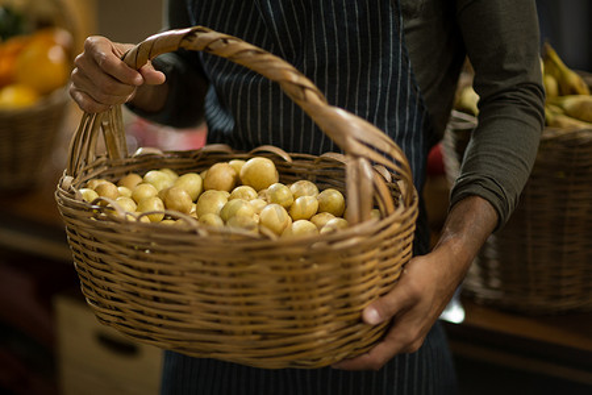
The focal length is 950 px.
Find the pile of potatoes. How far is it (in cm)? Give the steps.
Location: (224, 199)
Endpoints: (82, 188), (376, 212)
Size in the image = sqrt((376 - 82)**2 + (212 - 188)**2) = 295 px
Real size ~ 38.9 cm
Depth = focal length * real size / size in the image = 950 * 38.9 / 295 = 125.3 cm
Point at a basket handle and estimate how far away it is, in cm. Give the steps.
Location: (304, 95)
Endpoints: (128, 53), (409, 169)
Size in the image = sqrt((409 - 128)**2 + (169 - 53)**2) = 304 px
Real size ~ 34.3 cm
Depth = focal length * real size / size in the image = 950 * 34.3 / 304 = 107.2 cm
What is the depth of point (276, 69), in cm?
106.3
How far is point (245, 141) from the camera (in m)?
1.443
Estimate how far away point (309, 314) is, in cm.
106.8
